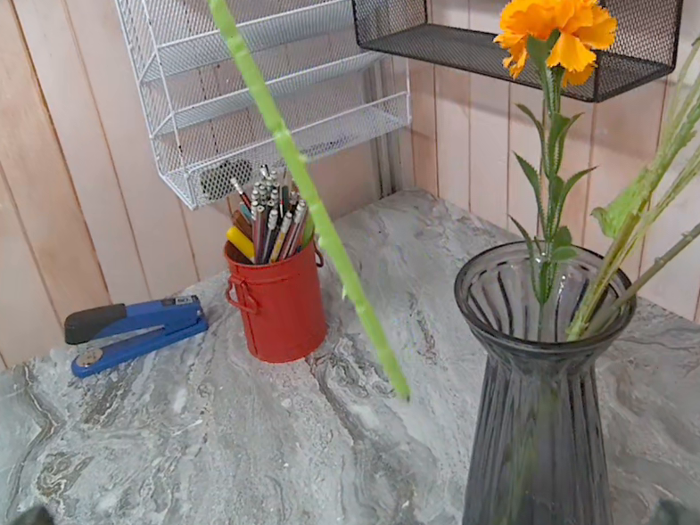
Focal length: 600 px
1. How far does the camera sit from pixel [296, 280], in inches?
It's roughly 24.6 in from the lens.
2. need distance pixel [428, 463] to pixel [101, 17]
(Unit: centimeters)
Around 57.7 cm, point to point.
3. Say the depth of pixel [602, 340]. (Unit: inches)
12.4 in from the camera.
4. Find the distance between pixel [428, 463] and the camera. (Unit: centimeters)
53.2 cm or so.
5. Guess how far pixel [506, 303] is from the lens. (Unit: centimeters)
Around 35.7 cm.
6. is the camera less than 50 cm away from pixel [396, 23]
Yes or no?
no
